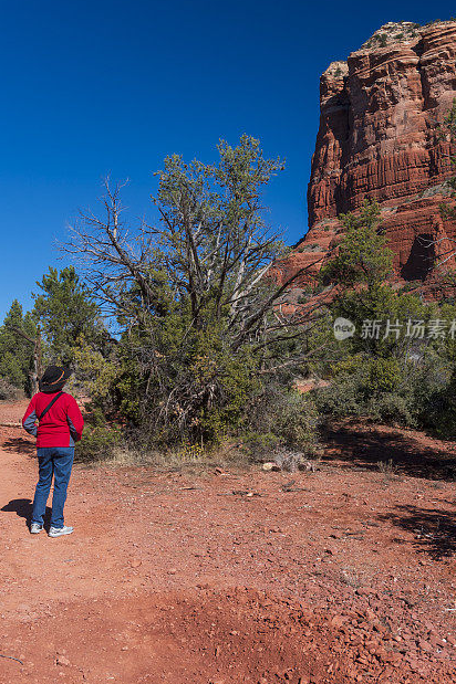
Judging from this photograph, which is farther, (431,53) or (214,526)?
(431,53)

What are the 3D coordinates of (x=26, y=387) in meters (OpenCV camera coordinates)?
(-12.17, 2.72, 30.31)

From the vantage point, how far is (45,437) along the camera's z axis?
577 centimetres

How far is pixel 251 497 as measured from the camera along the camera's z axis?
781 centimetres

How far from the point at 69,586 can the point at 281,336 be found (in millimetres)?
8064

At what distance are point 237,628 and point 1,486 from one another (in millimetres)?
5878

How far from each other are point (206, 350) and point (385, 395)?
949 centimetres

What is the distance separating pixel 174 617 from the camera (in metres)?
4.00

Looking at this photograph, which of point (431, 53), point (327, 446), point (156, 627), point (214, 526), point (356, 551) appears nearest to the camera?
point (156, 627)

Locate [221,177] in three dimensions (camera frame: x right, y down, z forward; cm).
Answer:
(-16, -421, 1286)

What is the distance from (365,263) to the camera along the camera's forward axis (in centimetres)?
1640

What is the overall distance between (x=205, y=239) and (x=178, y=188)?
5.86 ft

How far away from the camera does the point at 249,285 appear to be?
40.1 feet

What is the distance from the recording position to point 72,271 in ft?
77.7

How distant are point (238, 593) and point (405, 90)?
85.4 m

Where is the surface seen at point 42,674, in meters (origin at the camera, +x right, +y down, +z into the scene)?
(-1.13, 2.03, 3.12)

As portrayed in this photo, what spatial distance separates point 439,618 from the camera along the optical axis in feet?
12.4

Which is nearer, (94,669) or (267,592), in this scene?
(94,669)

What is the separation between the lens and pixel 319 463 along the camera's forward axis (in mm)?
11568

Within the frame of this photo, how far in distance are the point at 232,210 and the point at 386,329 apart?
22.1ft

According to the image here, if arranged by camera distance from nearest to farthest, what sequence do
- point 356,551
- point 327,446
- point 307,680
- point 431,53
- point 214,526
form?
point 307,680
point 356,551
point 214,526
point 327,446
point 431,53

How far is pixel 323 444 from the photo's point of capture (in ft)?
47.2

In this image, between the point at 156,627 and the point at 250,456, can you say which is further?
the point at 250,456
